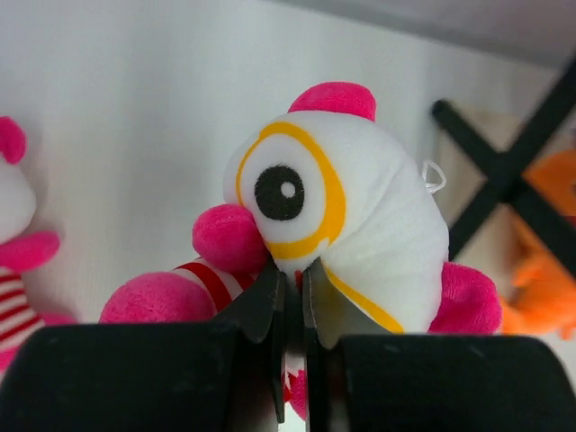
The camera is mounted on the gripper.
Depth to the point at 118,63, please. Measure in cm. 32.6 centimeters.
Depth to the point at 439,138, please. Measure in cm. 42.9 centimeters.
Depth to the point at 31,392, please. Measure in cm. 3.1 centimeters.
